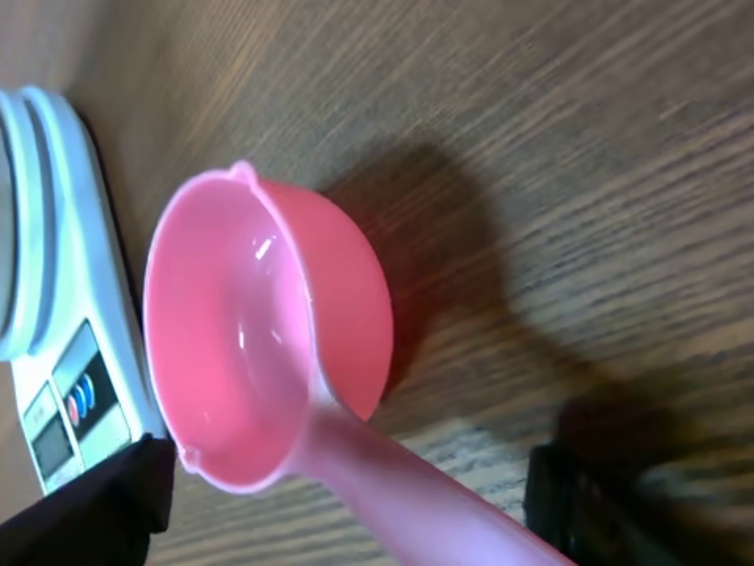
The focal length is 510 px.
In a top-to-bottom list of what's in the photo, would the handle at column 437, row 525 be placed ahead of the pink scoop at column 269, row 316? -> no
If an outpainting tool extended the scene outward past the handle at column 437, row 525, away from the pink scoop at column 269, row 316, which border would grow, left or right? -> right
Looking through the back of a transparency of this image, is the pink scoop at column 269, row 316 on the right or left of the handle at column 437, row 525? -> right
